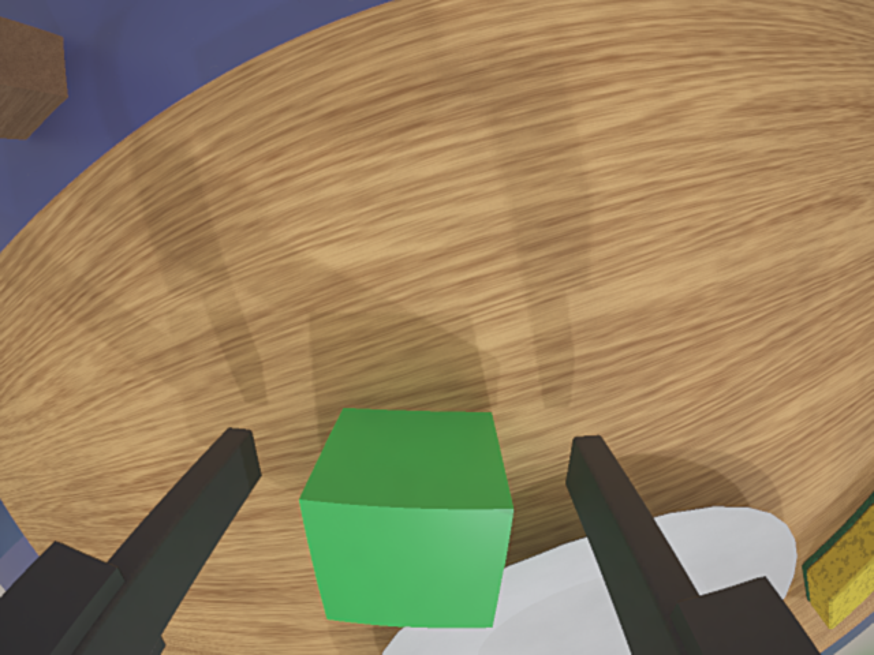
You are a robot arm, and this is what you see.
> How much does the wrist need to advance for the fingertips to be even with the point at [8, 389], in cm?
1.9 cm.
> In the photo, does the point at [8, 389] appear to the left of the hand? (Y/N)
Y.
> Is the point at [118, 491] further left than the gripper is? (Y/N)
Y.
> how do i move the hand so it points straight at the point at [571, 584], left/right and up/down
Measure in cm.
6.3 cm right, 7.7 cm down.
